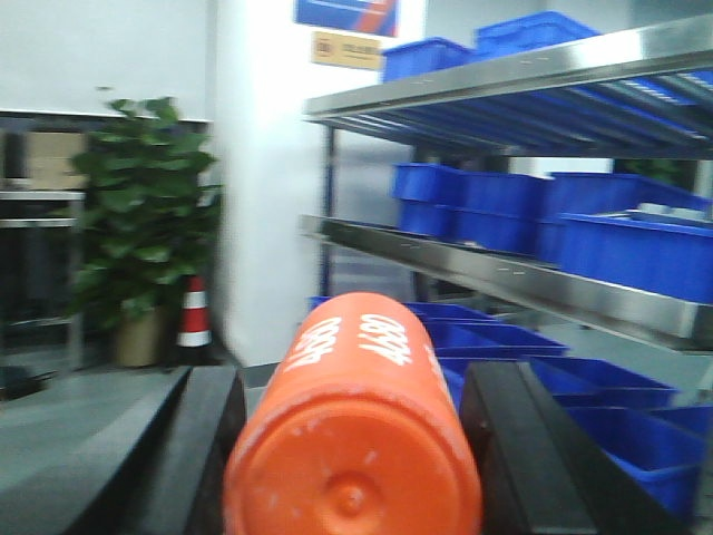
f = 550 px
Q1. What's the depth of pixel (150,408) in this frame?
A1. 9.3 centimeters

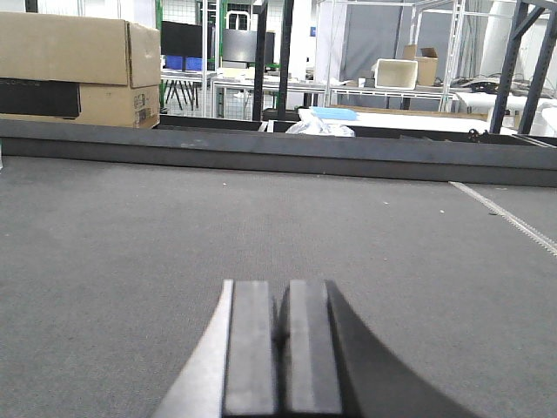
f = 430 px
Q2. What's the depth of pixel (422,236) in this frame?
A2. 63.2 centimeters

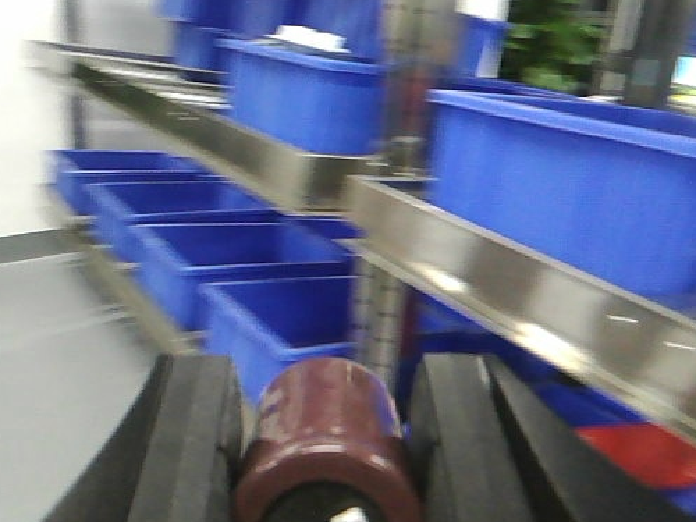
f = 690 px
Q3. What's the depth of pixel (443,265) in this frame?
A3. 92.4 centimeters

